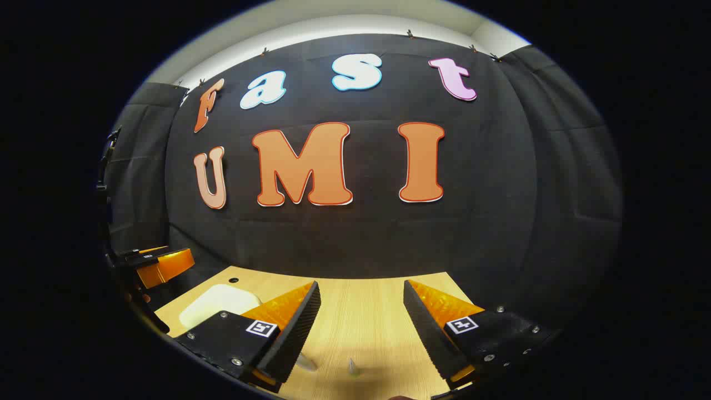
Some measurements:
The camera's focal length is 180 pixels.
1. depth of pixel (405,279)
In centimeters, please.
67.6
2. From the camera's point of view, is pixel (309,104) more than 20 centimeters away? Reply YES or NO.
YES
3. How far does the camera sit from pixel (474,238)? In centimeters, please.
62.9
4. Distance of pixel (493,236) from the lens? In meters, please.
0.613
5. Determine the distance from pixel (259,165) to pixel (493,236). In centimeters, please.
101.8
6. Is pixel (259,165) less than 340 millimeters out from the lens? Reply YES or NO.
NO
